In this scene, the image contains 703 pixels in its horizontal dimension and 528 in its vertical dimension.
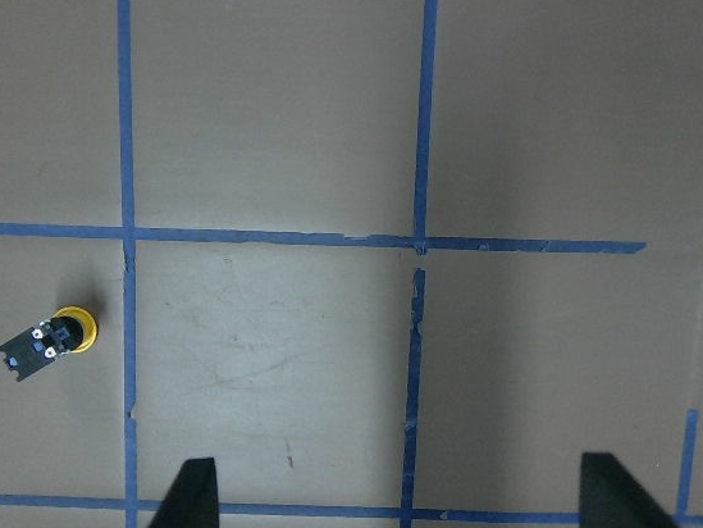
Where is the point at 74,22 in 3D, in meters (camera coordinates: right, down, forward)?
(-0.217, -0.190, 0.461)

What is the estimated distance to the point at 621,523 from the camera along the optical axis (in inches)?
4.87

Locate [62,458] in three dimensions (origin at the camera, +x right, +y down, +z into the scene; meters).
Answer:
(-0.250, 0.167, 0.513)

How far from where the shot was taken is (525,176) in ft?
1.58

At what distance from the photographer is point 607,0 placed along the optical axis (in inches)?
18.21

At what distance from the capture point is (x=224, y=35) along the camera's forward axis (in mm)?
464

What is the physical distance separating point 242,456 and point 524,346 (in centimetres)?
25.8

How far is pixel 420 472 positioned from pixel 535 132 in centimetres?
30.2

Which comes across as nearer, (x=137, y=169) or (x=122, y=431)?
(x=137, y=169)

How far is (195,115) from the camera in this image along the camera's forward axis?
1.550ft

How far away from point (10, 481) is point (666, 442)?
1.866ft

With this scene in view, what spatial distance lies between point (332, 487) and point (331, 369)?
0.11 meters

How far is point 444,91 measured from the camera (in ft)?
1.55

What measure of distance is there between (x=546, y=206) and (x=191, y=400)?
33.8 centimetres

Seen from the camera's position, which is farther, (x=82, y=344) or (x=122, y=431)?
(x=122, y=431)

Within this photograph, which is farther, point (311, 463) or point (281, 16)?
point (311, 463)

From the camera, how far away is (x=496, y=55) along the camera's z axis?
46.8 cm

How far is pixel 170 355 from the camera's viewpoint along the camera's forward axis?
50.1 cm

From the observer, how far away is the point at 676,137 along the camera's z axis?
18.83 inches

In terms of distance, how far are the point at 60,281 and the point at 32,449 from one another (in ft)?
0.49

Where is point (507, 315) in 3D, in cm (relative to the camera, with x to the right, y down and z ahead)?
(13.1, 4.3, 49.8)
